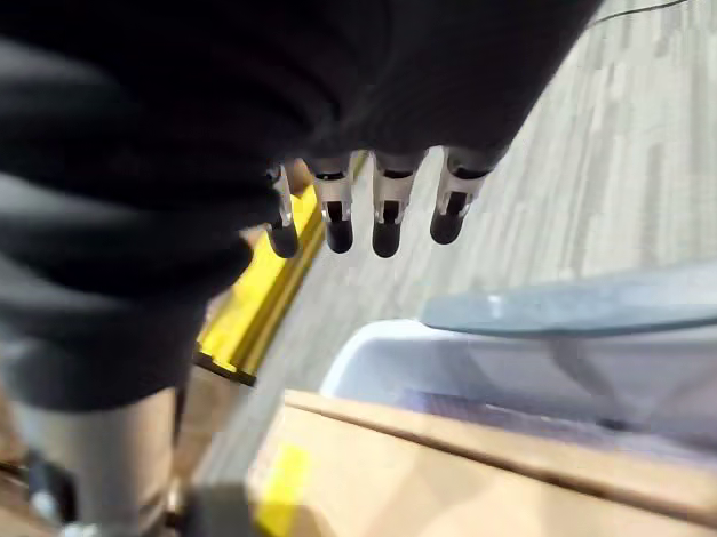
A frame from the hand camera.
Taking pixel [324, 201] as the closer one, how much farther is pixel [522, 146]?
about 86 cm

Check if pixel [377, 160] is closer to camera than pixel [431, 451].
yes

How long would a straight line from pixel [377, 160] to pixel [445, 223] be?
about 5 cm

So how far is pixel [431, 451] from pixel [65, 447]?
about 14 cm

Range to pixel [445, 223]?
about 17 cm

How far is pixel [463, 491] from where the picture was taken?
about 14 cm

